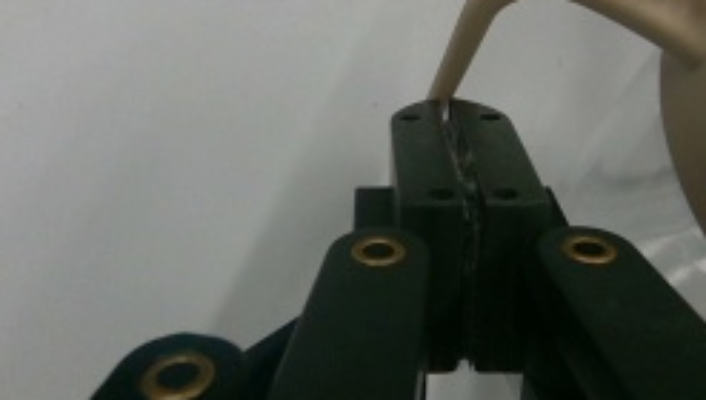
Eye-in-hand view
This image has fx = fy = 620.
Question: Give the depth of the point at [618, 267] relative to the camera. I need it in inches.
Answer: approximately 2.8 inches

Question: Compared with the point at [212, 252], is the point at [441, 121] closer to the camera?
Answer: yes

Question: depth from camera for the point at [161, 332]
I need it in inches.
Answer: approximately 5.3 inches

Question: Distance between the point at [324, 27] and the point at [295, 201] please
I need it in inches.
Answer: approximately 2.2 inches

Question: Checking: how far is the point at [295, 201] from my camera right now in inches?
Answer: approximately 5.9 inches

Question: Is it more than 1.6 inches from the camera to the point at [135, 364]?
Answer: yes

